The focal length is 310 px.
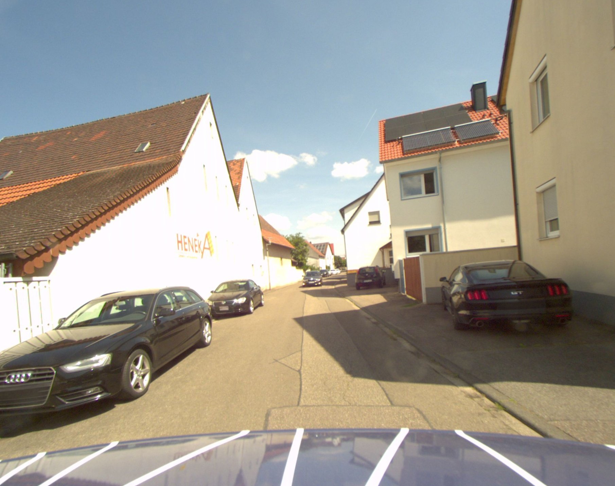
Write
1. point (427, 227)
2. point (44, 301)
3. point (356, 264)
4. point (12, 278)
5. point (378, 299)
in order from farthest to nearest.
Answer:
point (356, 264), point (427, 227), point (378, 299), point (44, 301), point (12, 278)

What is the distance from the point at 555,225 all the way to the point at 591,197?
248cm

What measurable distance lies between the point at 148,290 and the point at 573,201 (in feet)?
34.2

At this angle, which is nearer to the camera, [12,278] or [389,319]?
[12,278]

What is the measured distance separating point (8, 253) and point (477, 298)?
8.33 m

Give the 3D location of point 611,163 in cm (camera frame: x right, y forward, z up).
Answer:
(517, 555, 132)

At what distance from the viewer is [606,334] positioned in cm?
543

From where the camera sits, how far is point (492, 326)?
17.7 feet

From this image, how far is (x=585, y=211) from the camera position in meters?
6.32

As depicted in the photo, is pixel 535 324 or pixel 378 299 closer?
pixel 535 324

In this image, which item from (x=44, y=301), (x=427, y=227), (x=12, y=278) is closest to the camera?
(x=12, y=278)

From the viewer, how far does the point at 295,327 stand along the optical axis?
861cm

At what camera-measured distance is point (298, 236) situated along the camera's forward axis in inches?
1992

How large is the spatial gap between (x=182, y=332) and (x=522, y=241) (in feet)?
32.7

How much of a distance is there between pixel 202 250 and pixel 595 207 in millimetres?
12170

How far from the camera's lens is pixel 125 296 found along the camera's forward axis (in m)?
7.48

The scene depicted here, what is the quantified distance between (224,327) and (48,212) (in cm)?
558

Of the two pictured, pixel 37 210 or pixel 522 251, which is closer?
pixel 37 210

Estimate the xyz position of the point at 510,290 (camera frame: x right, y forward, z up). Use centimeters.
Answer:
(351, 538, -84)

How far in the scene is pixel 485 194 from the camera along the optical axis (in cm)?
1453

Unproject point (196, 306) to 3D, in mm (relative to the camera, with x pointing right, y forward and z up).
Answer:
(-2518, 6868, -1454)

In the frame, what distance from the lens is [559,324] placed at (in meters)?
5.00

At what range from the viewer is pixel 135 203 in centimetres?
831
